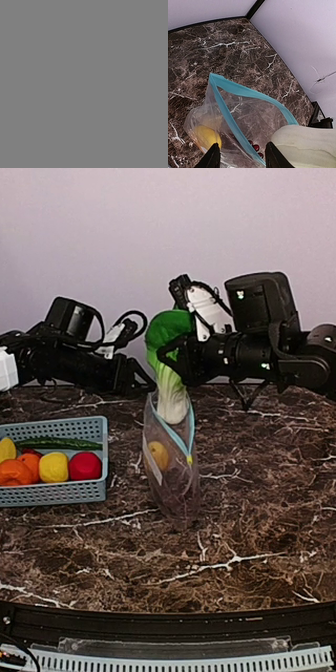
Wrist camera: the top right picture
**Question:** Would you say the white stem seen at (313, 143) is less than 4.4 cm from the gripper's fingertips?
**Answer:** No.

